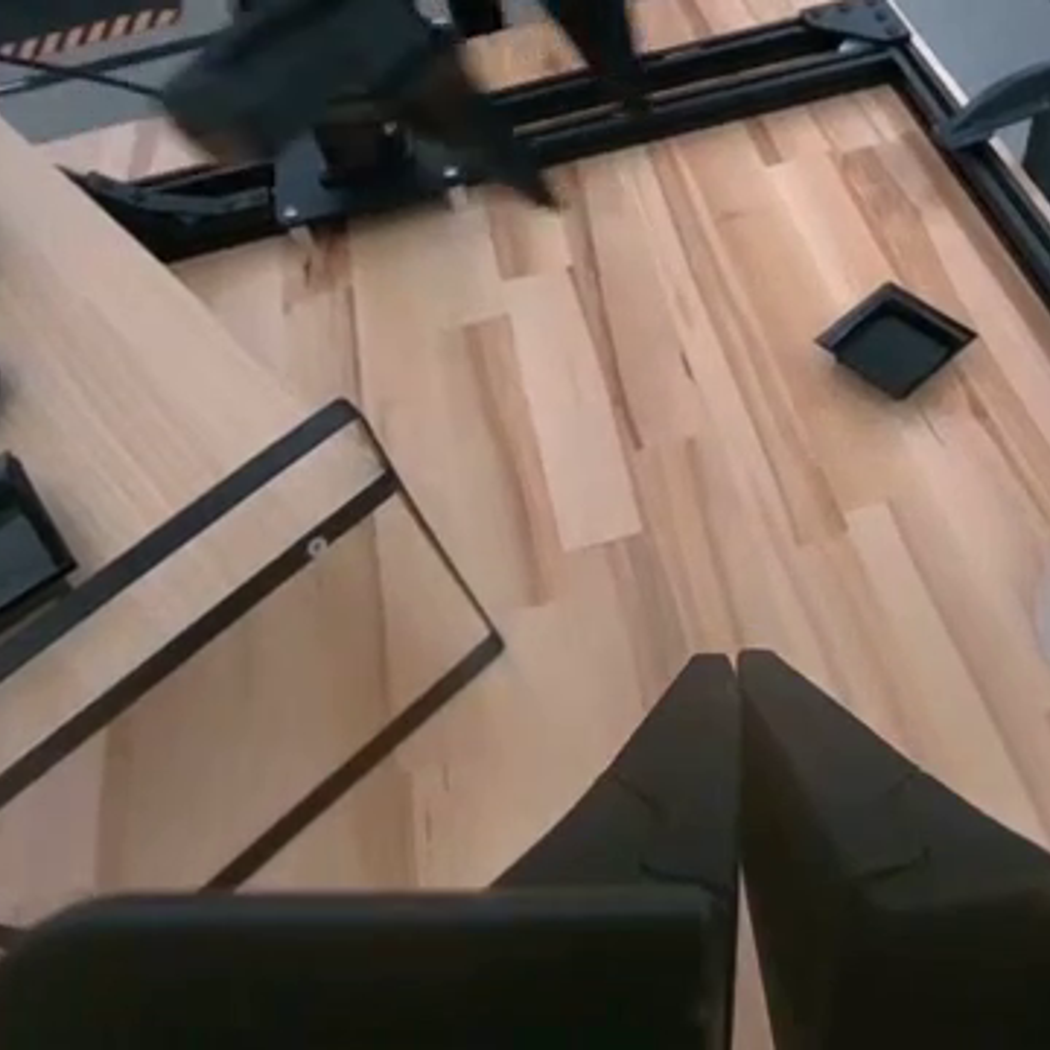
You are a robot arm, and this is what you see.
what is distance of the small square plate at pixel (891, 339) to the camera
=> 51.9 cm
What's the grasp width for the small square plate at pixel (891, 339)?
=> 5.6 cm
